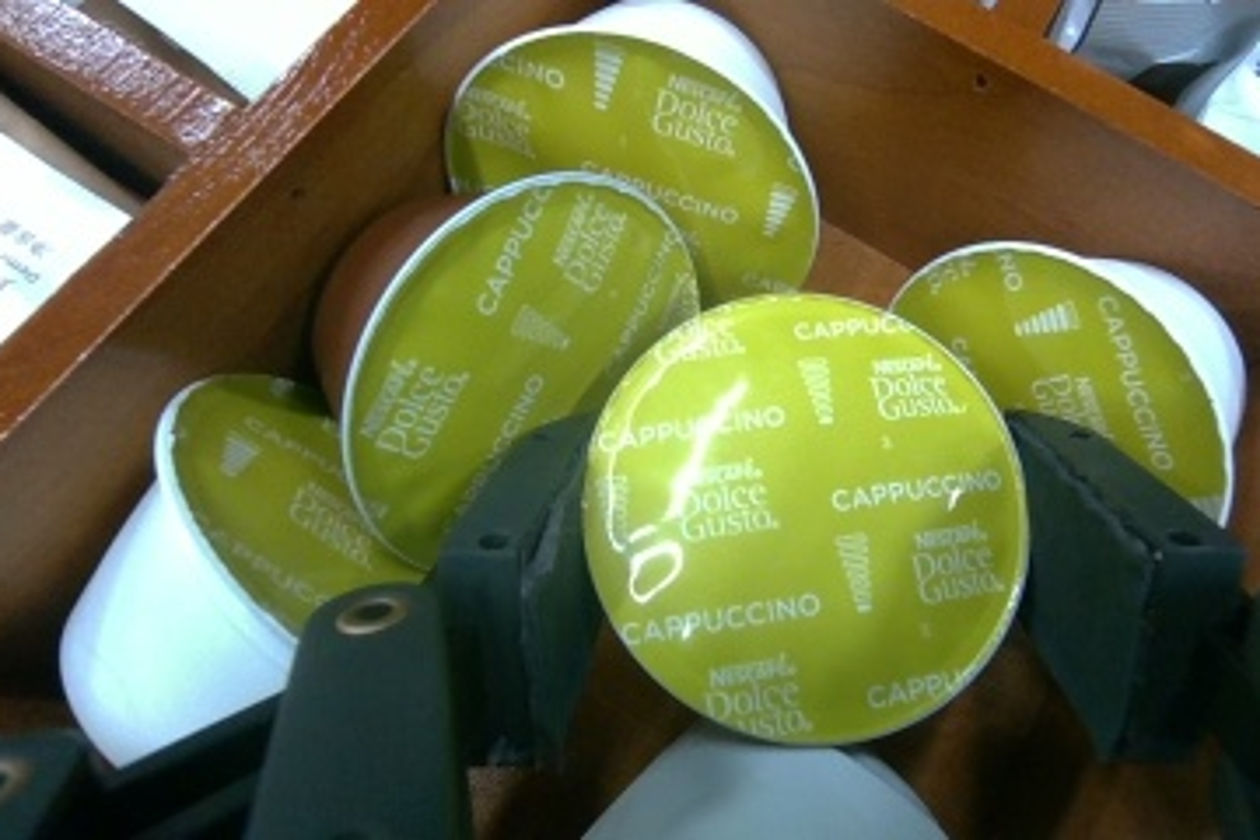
Q1. Width of the green Cappuccino lid seen at (806, 495) please.
A1. 4.6 cm

Q2. Which one is deeper in the image, the green Cappuccino lid seen at (806, 495) or the wooden box?
A2. The wooden box

Q3. what's the real distance the green Cappuccino lid seen at (806, 495) to the wooden box seen at (974, 141)
A3. 6.3 cm

